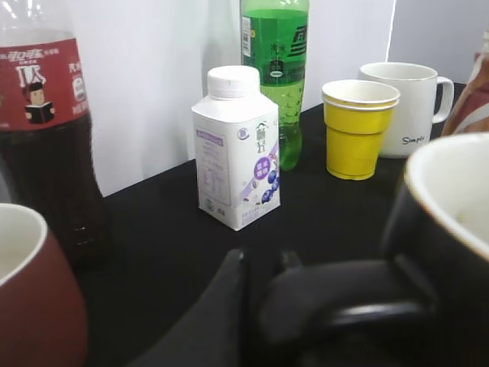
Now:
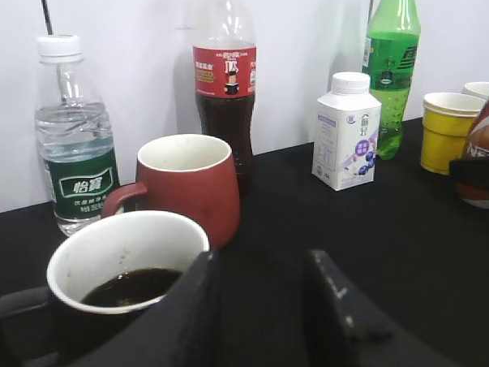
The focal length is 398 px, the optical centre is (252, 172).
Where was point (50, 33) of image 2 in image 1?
out of view
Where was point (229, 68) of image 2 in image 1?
[28, 78]
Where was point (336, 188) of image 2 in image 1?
[237, 228]
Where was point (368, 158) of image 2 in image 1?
[271, 180]
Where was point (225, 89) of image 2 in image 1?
[28, 115]
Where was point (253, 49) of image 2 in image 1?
[70, 41]
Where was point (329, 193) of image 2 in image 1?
[228, 236]
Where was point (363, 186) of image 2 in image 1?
[269, 215]
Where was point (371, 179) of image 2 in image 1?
[278, 204]
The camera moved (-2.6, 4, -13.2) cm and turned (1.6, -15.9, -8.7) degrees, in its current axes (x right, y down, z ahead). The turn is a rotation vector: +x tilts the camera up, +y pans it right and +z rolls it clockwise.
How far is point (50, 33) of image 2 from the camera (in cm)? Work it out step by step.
Match in image 1: out of view, so can't triangulate
Estimated depth ≈ 36.8 cm
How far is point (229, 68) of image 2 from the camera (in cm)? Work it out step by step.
Match in image 1: (28, 78)
Lens distortion: small
Corrected for the turn = (28, 78) rotated by (-1.6, 15.9, 8.7) degrees = (171, 77)
Parallax in x = 171 − 229 = -58 px
Pixels from centre = 171 − 252 = -81 px
Depth = (focal length × move right − pixels from centre × move ahead) / parallax = (398 × (-2.6) − (-81) × (-13.2)) / (-58) = (-1034.8 − 1069.2) / (-58) = -2104 / (-58) = 36.3 cm
